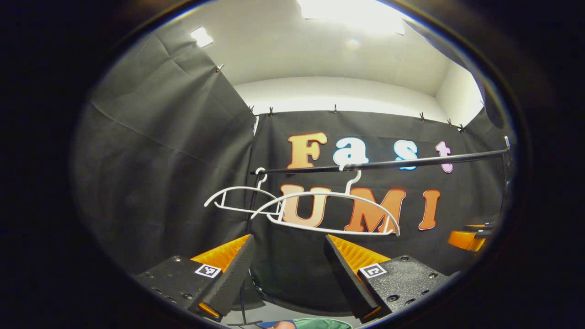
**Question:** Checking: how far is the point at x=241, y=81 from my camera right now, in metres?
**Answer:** 1.922 metres

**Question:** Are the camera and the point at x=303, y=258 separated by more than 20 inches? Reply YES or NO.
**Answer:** YES

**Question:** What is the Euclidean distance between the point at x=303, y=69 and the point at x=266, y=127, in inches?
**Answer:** 55.3 inches

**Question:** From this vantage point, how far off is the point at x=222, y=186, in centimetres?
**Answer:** 80.4 centimetres

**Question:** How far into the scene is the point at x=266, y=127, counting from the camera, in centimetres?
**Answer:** 111.0 centimetres

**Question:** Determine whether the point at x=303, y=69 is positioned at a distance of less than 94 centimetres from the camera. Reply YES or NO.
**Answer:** NO

